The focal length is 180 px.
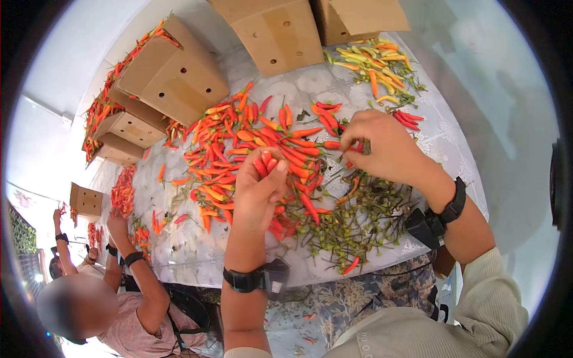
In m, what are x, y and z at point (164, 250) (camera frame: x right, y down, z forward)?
(-0.317, 0.171, 0.380)

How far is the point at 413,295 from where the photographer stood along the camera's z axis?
0.30 metres

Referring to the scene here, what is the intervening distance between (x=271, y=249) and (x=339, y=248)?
112 millimetres

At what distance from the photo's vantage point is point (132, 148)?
48.5 cm

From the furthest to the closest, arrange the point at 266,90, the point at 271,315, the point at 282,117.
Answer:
the point at 271,315, the point at 266,90, the point at 282,117

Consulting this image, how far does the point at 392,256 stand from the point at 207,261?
346 millimetres

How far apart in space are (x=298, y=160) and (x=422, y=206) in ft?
0.74

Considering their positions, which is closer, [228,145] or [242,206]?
[242,206]

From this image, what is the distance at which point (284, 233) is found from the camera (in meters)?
0.29

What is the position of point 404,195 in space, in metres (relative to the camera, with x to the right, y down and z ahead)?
(0.188, 0.016, 0.247)

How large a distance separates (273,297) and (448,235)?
1006mm

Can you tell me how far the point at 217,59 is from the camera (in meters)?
0.47

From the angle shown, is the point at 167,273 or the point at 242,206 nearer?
the point at 242,206

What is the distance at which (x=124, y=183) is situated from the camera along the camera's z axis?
511mm

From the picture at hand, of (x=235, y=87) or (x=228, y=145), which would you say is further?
(x=235, y=87)

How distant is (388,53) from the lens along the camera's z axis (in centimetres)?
29.0

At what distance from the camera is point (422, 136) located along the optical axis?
9.95 inches

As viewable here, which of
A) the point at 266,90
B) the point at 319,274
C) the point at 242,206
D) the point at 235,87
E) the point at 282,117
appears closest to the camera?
the point at 242,206

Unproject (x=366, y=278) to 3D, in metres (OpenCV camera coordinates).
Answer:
(0.204, 0.238, 0.392)

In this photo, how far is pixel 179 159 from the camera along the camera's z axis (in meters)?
0.43

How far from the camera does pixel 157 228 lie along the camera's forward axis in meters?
0.40

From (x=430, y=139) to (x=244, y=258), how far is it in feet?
1.20

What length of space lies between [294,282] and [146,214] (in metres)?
0.48
